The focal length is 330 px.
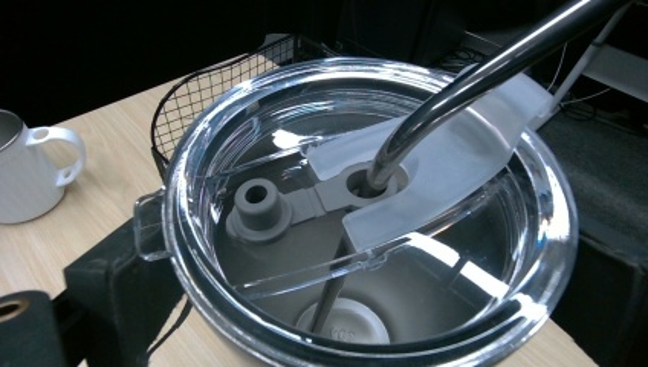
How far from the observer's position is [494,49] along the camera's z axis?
2.040 m

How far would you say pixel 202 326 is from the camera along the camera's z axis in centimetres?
32.2

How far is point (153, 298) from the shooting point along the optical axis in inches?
2.66

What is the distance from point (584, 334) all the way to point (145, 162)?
0.491 m

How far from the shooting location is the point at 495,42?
2032 millimetres

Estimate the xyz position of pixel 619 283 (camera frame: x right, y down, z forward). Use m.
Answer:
(0.055, 0.019, 0.062)

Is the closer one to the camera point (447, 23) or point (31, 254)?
point (31, 254)

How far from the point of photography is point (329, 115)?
0.354 feet

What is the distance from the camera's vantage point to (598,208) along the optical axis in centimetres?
133.5

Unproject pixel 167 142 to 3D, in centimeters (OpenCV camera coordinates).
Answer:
(-22.8, -5.9, 48.3)

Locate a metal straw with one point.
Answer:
[473,75]

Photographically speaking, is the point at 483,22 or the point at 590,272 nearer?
the point at 590,272

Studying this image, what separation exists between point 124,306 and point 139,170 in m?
0.441

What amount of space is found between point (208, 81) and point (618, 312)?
633 mm

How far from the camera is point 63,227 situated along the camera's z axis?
14.90 inches

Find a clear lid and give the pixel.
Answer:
(367, 213)

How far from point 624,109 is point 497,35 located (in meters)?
0.785

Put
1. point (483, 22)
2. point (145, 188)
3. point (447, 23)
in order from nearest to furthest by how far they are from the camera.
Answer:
point (145, 188)
point (447, 23)
point (483, 22)

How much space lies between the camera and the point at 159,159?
342 mm
